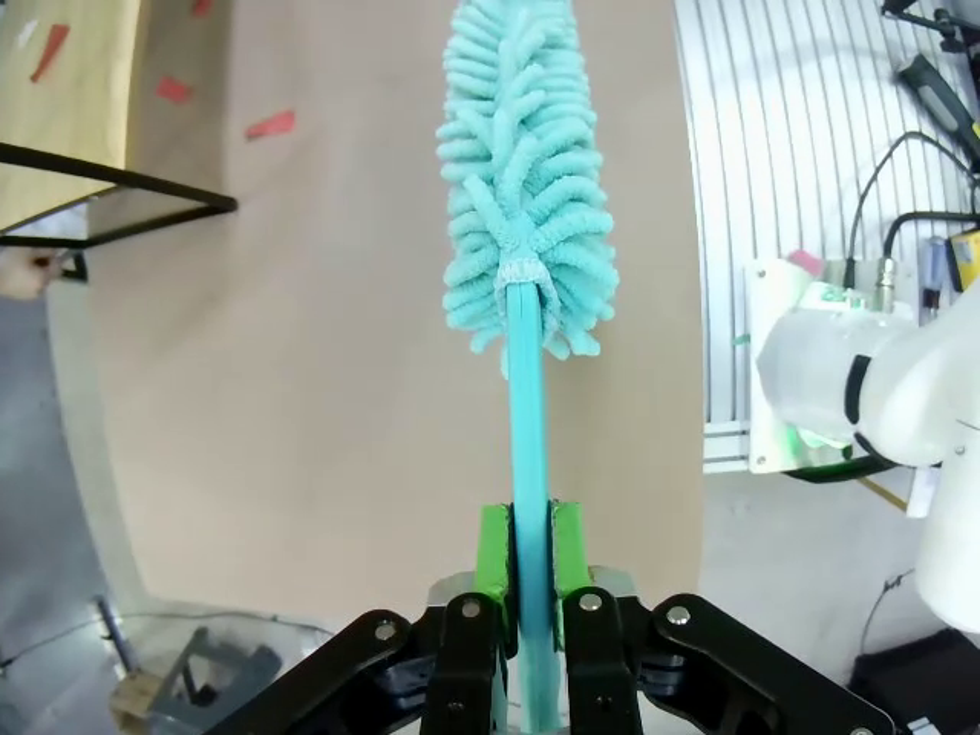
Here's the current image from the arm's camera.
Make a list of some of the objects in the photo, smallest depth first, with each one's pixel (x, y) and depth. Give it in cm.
- red tape piece: [282, 123]; 43.4 cm
- red tape piece: [170, 89]; 43.5 cm
- red tape piece: [813, 265]; 54.2 cm
- wooden block: [129, 703]; 147.7 cm

